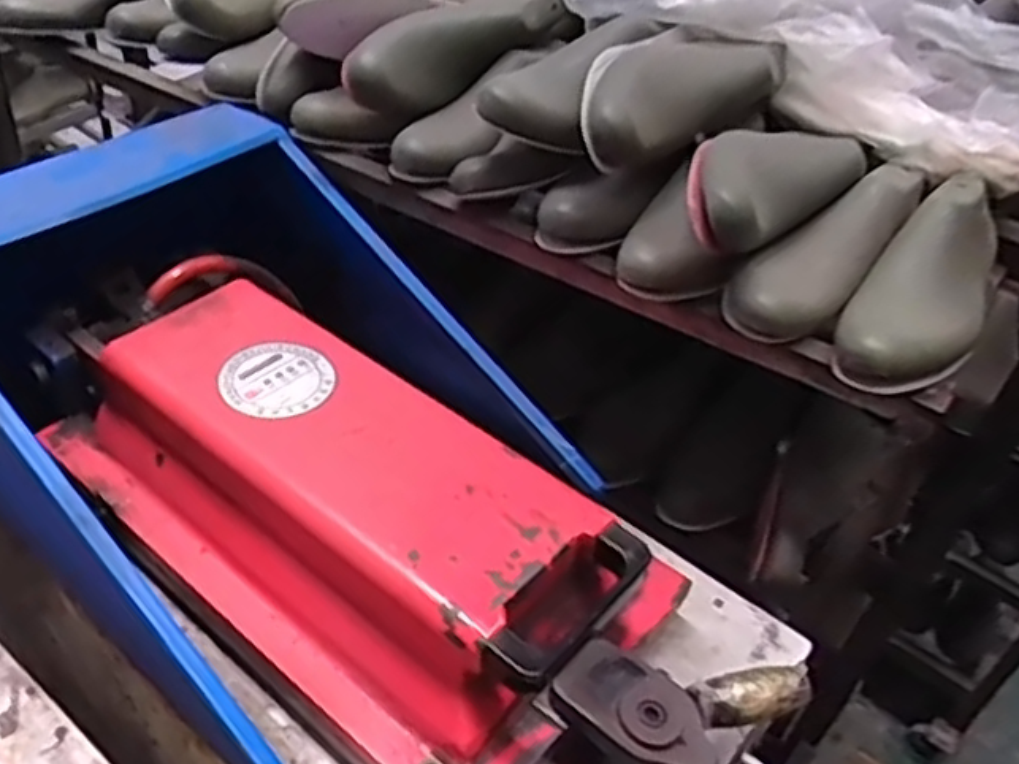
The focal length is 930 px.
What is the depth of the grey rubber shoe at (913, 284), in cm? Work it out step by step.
Opposite edges: (986, 185), (849, 386)
Actual span parallel to the image plane ≈ 19.2 cm
Apparent span = √((986 − 849)² + (386 − 185)²) = 243 px
Depth = focal length × actual span ÷ apparent span = 930 × 19.2 ÷ 243 = 73.5 cm
